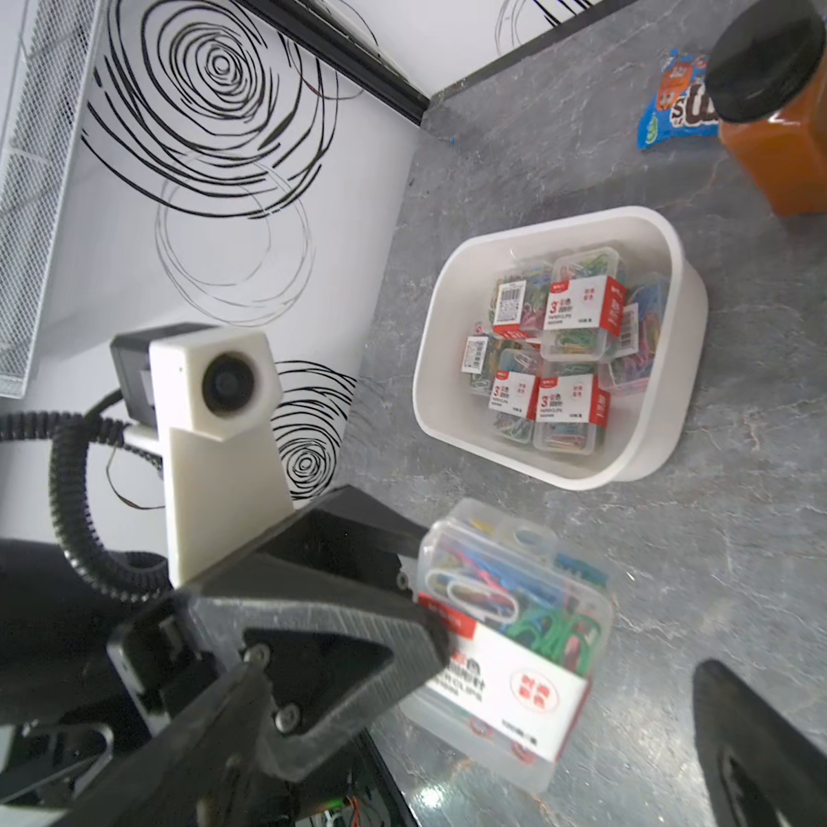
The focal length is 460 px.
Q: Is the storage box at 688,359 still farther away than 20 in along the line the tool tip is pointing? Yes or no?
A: no
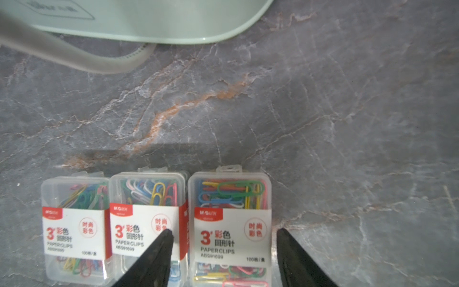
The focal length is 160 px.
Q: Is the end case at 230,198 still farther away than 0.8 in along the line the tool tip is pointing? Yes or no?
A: no
